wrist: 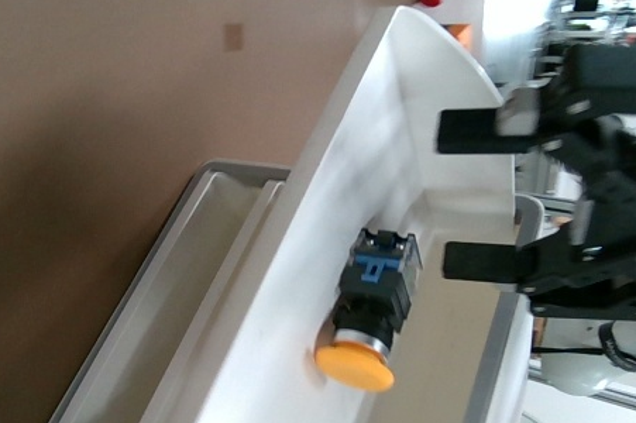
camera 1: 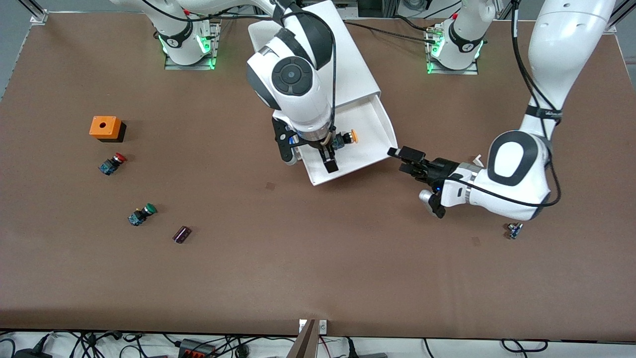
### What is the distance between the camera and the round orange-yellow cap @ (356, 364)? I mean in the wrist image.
26.6 centimetres

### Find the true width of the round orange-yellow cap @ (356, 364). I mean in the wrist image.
4.0 centimetres

